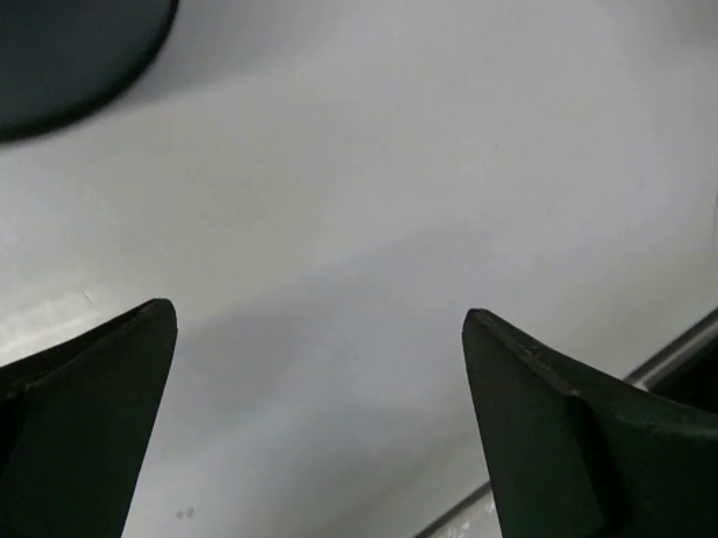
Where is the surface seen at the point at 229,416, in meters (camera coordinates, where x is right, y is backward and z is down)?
(-0.070, -0.289, 0.080)

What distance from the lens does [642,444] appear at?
2.48 inches

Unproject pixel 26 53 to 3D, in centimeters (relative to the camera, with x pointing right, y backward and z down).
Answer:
(-13.4, -20.7, -8.7)

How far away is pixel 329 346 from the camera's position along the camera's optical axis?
317 mm

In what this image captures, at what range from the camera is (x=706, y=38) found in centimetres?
49.9

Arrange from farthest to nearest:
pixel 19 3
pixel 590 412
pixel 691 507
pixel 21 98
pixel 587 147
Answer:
pixel 587 147
pixel 21 98
pixel 19 3
pixel 590 412
pixel 691 507

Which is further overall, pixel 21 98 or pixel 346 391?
pixel 346 391

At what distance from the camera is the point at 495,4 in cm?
40.5

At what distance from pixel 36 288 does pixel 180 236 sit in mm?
76

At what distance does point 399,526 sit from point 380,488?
0.025 metres

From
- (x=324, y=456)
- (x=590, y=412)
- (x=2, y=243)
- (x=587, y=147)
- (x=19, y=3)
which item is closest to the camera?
(x=590, y=412)

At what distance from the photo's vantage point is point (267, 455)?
29.4 cm

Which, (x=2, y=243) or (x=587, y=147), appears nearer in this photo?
(x=2, y=243)

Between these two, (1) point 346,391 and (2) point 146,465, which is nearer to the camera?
(2) point 146,465

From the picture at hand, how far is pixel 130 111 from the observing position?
290 millimetres

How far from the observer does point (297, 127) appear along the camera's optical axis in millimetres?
328

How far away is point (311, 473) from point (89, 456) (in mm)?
218

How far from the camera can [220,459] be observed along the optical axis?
0.284 m

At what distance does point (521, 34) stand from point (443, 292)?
21.6 cm

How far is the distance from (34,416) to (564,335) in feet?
1.190

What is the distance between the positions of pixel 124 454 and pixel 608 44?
478 millimetres

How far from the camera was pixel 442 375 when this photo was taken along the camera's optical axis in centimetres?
34.3

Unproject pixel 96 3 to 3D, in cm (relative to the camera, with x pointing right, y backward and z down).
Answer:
(-10.6, -20.8, -10.7)
